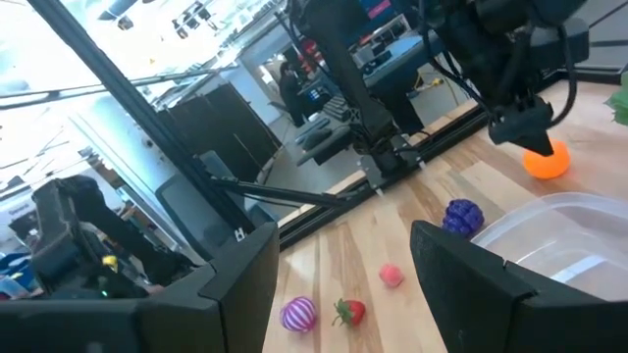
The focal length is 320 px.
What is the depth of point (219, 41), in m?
4.330
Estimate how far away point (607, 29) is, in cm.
254.9
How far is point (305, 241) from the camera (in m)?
0.730
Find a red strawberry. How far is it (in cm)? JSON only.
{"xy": [349, 308], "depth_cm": 43.5}
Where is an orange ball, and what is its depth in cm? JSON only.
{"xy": [544, 167], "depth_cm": 42.7}
